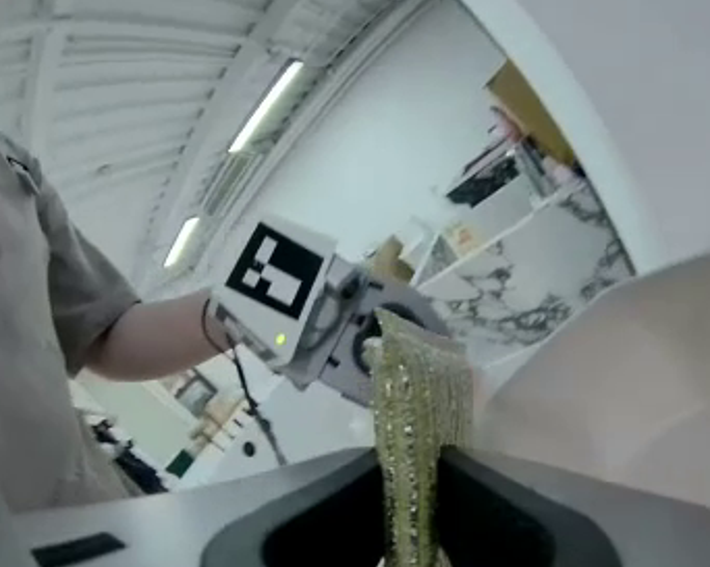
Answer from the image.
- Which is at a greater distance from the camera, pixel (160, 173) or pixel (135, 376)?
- Pixel (160, 173).
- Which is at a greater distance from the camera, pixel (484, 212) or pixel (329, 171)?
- Pixel (329, 171).
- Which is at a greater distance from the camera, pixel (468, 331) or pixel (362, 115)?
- Pixel (362, 115).
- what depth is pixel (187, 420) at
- Close to 13.0 ft.
